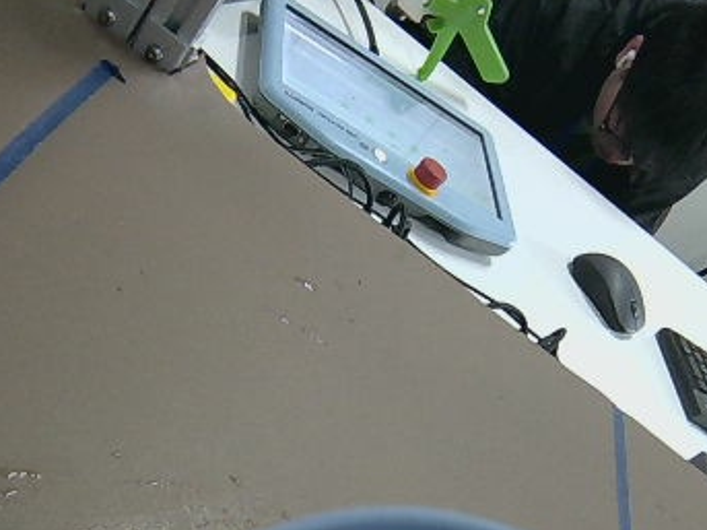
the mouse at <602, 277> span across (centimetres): 6
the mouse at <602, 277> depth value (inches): 40
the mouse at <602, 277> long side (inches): 4
